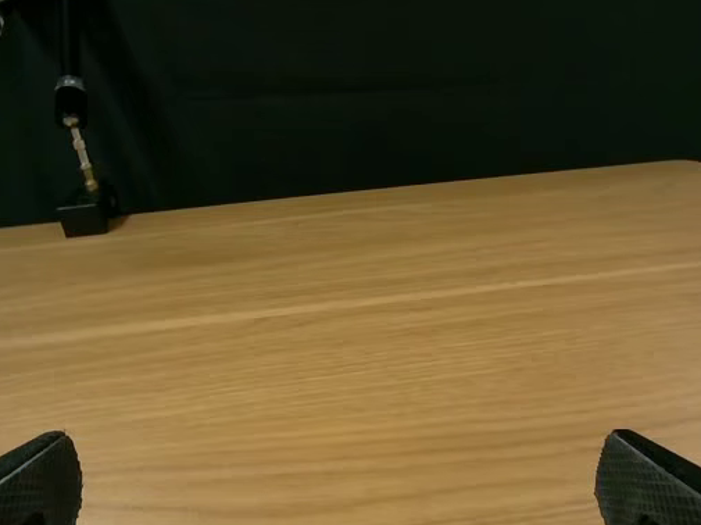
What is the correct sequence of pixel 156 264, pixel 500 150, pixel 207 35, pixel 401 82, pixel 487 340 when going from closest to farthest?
pixel 487 340, pixel 156 264, pixel 207 35, pixel 401 82, pixel 500 150

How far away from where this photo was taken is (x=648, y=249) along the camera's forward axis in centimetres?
46.9

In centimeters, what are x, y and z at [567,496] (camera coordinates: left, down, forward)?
(-10.6, 11.4, 26.4)

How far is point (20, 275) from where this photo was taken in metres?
0.500

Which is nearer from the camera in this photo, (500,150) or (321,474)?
(321,474)

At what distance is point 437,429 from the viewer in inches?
12.02

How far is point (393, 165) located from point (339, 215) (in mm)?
183

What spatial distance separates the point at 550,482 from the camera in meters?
0.271

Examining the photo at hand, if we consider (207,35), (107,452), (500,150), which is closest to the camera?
(107,452)

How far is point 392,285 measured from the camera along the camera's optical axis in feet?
1.454

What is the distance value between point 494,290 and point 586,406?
0.429ft

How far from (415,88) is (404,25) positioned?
74 mm

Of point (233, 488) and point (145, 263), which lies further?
point (145, 263)

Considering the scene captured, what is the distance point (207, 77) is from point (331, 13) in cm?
16.7

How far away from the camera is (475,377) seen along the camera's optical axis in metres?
0.342

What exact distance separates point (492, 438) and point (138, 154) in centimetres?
57.9

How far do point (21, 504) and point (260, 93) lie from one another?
2.099 ft

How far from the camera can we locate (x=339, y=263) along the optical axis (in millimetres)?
482

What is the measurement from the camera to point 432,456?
0.950ft

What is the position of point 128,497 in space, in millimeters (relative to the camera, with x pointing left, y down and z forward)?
(116, 123, 276)

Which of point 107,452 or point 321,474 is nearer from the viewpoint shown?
point 321,474

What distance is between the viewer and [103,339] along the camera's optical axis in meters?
0.401

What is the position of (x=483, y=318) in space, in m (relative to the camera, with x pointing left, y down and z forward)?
(-0.097, 0.041, 0.396)
